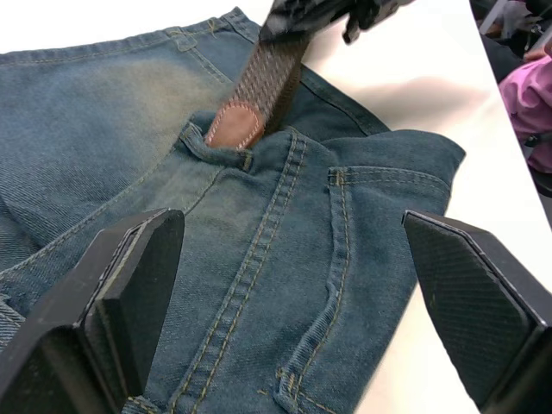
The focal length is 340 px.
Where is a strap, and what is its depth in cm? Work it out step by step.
Location: (257, 105)
Endpoints: (232, 147), (291, 41)
Apparent size = √((291 - 232)² + (147 - 41)²) = 121 px
True size ≈ 8.6 cm
Depth = focal length × true size / apparent size = 340 × 8.6 / 121 = 24.2 cm
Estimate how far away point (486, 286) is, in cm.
6.7
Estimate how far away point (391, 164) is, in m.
0.238
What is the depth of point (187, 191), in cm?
21.9
